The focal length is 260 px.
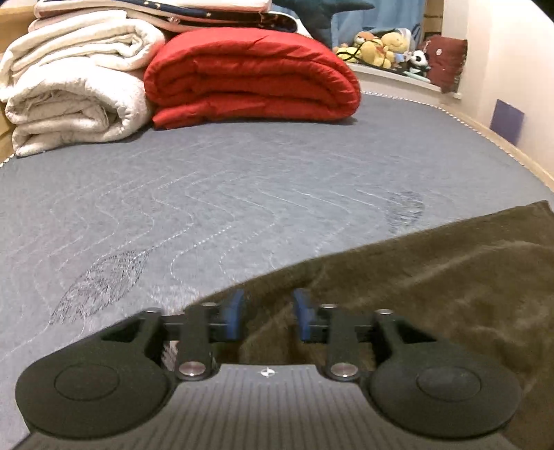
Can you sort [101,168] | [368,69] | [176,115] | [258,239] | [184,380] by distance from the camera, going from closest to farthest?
[184,380], [258,239], [101,168], [176,115], [368,69]

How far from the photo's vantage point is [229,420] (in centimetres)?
4.5

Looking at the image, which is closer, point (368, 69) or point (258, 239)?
point (258, 239)

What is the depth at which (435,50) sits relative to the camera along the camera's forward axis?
39.16 inches

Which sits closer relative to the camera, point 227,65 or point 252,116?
point 227,65

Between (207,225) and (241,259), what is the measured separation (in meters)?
0.074

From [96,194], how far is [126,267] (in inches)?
8.51

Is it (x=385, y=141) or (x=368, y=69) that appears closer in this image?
(x=385, y=141)

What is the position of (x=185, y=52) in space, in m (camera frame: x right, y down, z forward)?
(-0.194, -0.429, 0.471)

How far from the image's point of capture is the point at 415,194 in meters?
0.417

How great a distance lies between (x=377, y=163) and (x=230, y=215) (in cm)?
34.9

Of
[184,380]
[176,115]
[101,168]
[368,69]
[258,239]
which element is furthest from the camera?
[368,69]

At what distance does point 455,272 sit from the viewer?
0.242 metres

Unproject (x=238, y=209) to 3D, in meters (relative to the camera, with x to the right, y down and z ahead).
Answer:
(-0.042, -0.037, 0.359)

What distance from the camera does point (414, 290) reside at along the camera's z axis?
230mm

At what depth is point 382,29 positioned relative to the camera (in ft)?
3.997

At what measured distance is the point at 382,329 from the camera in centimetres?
8.2

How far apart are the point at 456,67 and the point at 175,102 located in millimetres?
1490

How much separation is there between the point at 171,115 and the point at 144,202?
357 mm

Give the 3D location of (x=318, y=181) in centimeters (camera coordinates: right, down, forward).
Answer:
(8.5, -9.2, 42.6)

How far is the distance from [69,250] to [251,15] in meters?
0.715

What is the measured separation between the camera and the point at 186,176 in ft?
1.400

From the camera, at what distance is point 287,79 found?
22.56 inches
